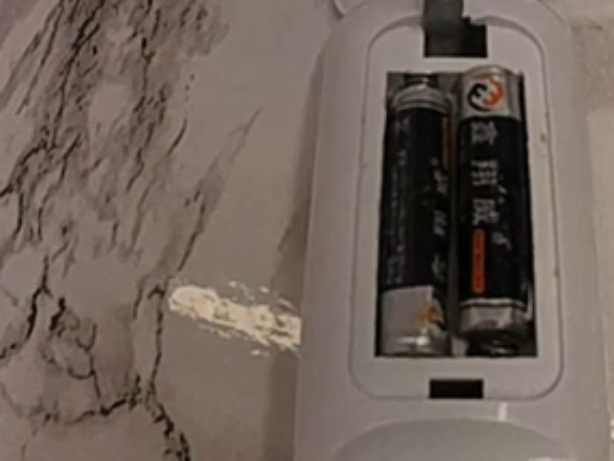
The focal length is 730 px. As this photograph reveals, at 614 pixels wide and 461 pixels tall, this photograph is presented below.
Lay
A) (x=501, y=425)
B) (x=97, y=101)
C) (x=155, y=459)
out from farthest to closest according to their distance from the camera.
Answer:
(x=97, y=101) > (x=155, y=459) > (x=501, y=425)

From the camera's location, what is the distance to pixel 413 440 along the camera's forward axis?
87mm

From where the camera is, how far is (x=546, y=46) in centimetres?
11.0

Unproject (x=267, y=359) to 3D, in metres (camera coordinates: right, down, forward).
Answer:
(-0.007, 0.023, 0.128)

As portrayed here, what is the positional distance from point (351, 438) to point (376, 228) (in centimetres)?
2.9

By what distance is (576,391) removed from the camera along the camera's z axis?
0.088 m

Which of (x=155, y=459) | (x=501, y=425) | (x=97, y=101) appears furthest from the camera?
(x=97, y=101)

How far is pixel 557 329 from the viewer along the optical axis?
3.60 inches

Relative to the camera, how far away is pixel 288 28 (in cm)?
14.6

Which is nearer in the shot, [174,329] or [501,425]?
[501,425]

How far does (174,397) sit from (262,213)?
38mm

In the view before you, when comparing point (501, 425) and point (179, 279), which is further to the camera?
point (179, 279)

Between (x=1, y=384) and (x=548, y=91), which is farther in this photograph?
(x=1, y=384)

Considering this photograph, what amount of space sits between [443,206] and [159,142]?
0.229ft

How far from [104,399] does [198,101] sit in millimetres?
62

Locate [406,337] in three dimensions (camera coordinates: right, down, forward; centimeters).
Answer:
(1.3, 1.4, 9.4)

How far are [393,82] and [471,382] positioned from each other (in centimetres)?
4.8

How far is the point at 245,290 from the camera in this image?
0.133m

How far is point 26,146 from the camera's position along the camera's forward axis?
0.158 metres

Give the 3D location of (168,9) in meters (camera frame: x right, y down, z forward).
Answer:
(-0.032, -0.049, 0.157)

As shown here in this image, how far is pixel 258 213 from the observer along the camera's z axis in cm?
13.6

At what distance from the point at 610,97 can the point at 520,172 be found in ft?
0.121

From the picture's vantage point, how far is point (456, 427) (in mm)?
87
